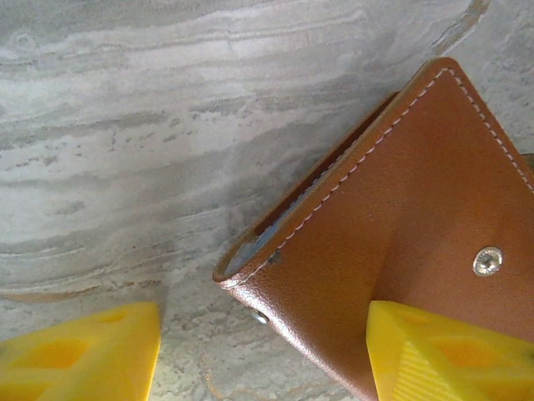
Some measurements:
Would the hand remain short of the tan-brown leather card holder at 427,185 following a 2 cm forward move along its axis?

No

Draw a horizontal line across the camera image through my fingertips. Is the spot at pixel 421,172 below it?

No.

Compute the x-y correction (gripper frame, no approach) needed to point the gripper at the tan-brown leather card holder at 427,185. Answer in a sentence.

To line the gripper up with the tan-brown leather card holder at 427,185 in its own frame, it should move 40 mm to the right and 36 mm up.

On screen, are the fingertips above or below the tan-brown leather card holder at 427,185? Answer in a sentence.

The fingertips appear below the tan-brown leather card holder at 427,185 in the image.

